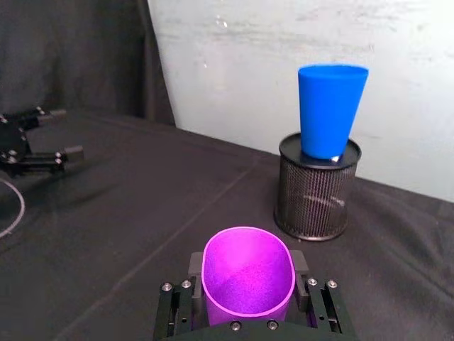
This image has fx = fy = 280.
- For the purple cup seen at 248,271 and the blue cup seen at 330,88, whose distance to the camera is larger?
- The blue cup
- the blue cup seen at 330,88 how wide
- 0.049 m
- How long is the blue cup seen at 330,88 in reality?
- 0.094 m
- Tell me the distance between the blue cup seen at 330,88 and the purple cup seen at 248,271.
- 0.165 m
